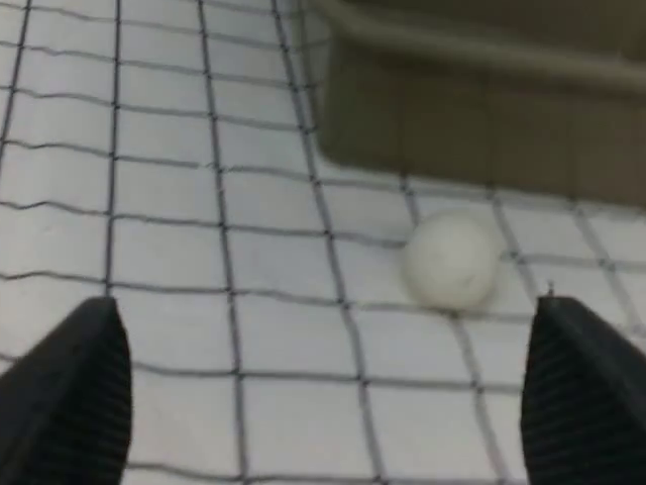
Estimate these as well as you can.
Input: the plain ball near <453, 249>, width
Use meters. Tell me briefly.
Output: Around 0.041 m, I'd say.
